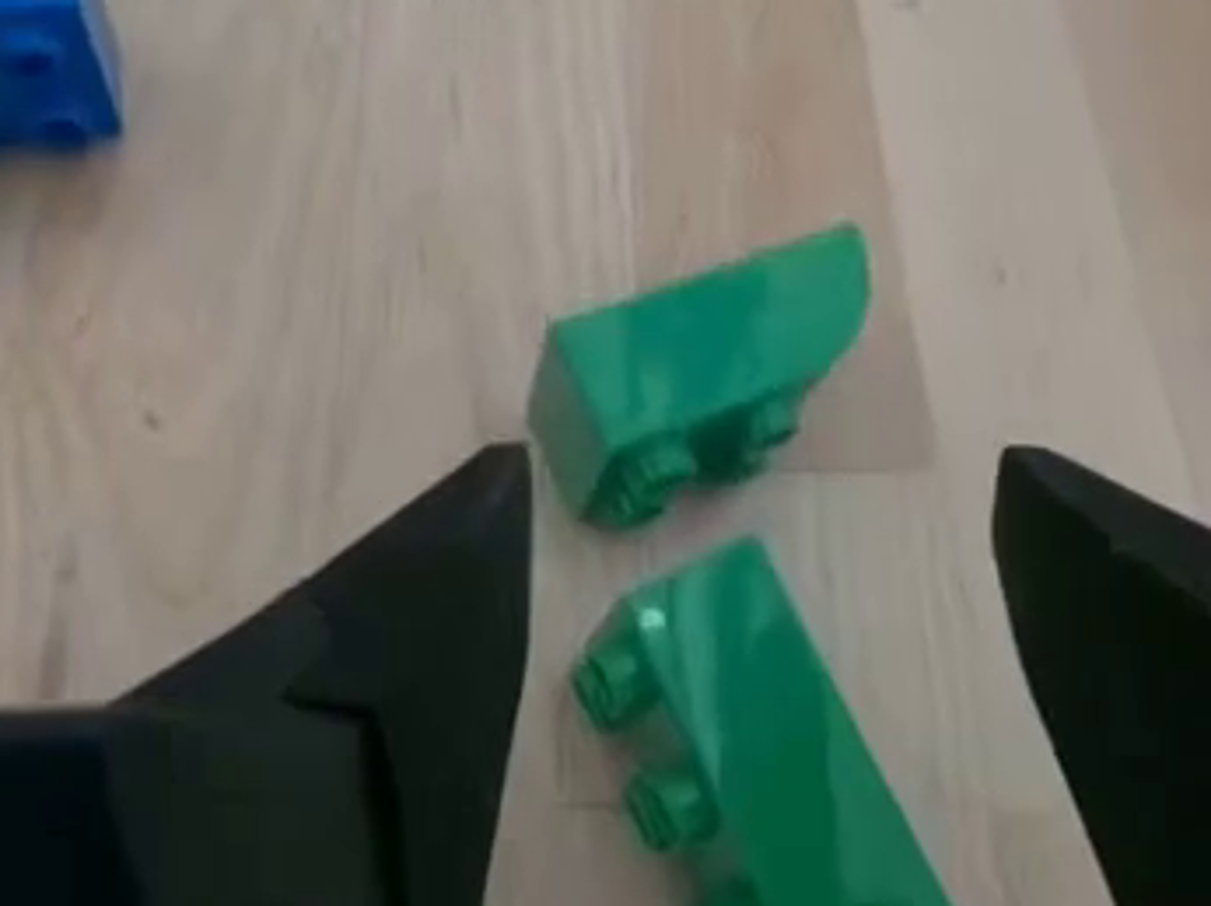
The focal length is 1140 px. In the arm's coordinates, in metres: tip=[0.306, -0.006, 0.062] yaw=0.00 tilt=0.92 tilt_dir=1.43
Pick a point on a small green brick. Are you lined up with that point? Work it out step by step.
Small green brick: at (680, 369)
Spot straight below the gripper: (706, 589)
Error right in the image ≈ -0.004 m
Error up in the image ≈ 0.028 m
Image right, in the arm's axes = (cos(yaw), sin(yaw)) = (cos(0.00), sin(0.00)) = (1.000, 0.000)
Image up, in the arm's axes = (-sin(yaw), cos(yaw)) = (0.000, 1.000)
Move = error right * image right + error up * image up = -0.004 * (1.000, 0.000) + 0.028 * (0.000, 1.000) = (-0.004, 0.028) m
Target = tip + move = (0.306, -0.006) + (-0.004, 0.028) = (0.302, 0.022) m
Distance to move = sqrt((-0.004)^2 + 0.028^2) = 0.028 m
Lined up (within 0.02 m)? 0.028 >= 0.02, so no
